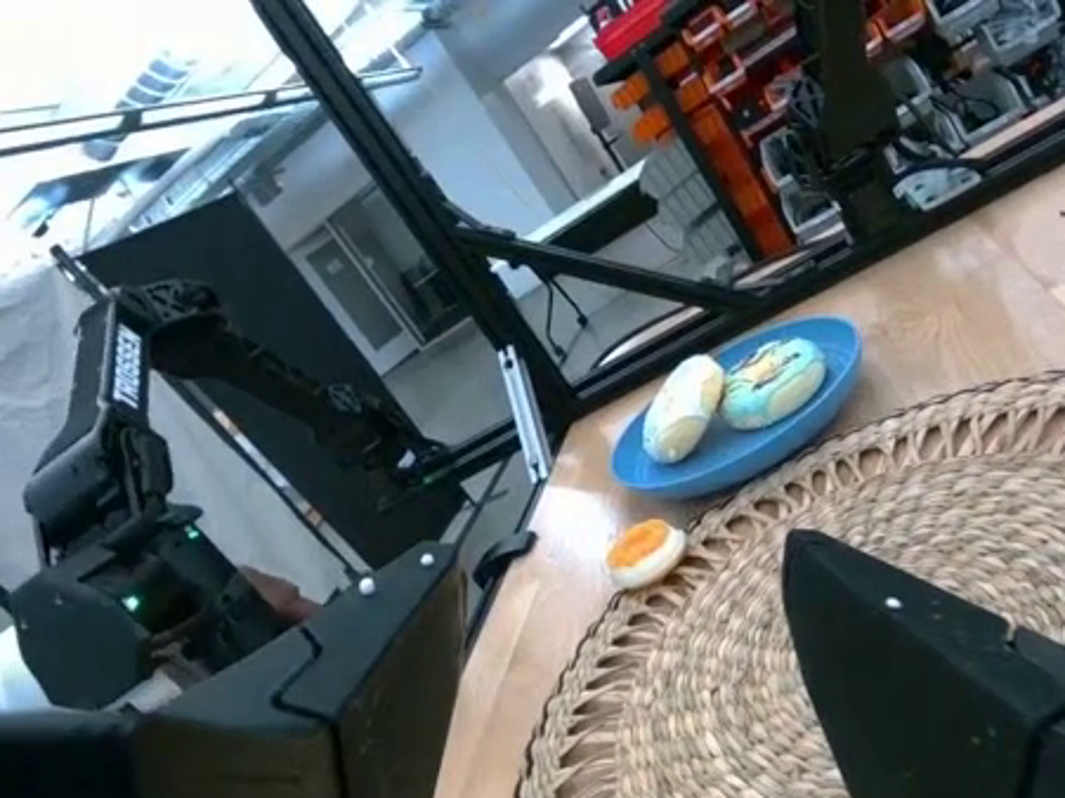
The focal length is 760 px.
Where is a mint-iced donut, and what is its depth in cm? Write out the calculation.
Position in the image: (773, 381)
Edges: (725, 420), (818, 348)
Apparent span = √((818 - 725)² + (420 - 348)²) = 118 px
Physical span ≈ 8.0 cm
Distance = focal length · physical span / apparent span = 760 · 8.0 / 118 = 51.5 cm
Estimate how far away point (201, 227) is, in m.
2.11
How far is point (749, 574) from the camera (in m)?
0.40
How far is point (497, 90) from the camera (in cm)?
450.5
